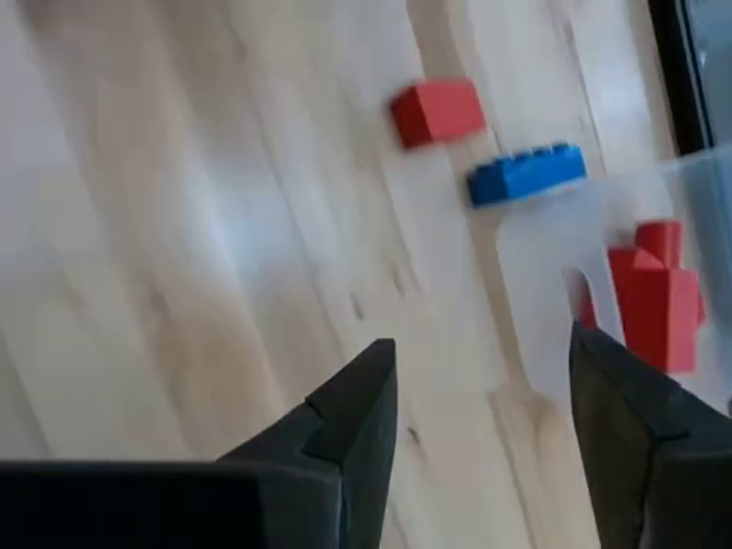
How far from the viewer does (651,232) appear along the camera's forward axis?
12.59 inches

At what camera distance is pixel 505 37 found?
0.301 metres

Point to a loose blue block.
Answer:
(523,174)

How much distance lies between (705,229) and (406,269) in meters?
0.256

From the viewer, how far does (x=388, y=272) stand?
0.261m

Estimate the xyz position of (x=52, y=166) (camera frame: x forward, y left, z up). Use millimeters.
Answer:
(200, 119, 41)

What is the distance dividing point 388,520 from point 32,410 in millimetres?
168

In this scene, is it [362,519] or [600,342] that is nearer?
[362,519]

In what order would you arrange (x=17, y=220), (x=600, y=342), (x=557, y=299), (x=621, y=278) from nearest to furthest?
(x=600, y=342) → (x=17, y=220) → (x=557, y=299) → (x=621, y=278)

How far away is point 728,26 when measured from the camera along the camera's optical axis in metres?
1.605

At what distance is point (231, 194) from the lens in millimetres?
228

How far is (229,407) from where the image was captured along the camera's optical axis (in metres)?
0.225

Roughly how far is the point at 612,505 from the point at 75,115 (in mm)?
222

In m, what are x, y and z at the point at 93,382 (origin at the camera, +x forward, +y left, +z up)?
(0.203, 0.106, -0.042)

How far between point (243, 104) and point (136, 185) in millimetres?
59

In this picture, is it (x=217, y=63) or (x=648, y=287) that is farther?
(x=648, y=287)

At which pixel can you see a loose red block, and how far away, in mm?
(436, 112), 251 mm

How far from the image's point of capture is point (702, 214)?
354 millimetres

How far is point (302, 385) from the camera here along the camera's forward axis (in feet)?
0.786
